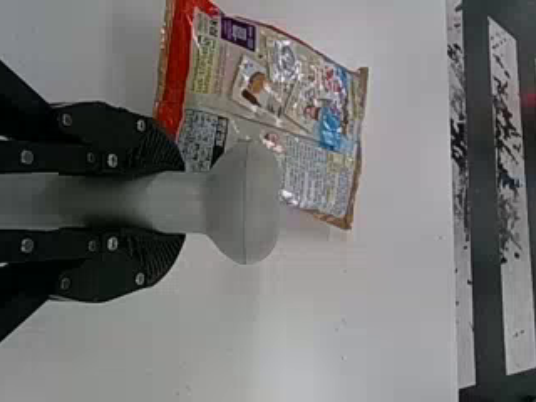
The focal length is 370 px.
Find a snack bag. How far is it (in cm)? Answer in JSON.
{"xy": [250, 86], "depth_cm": 28.8}
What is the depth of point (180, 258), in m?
0.296
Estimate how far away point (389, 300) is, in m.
0.435
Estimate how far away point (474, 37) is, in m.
2.284
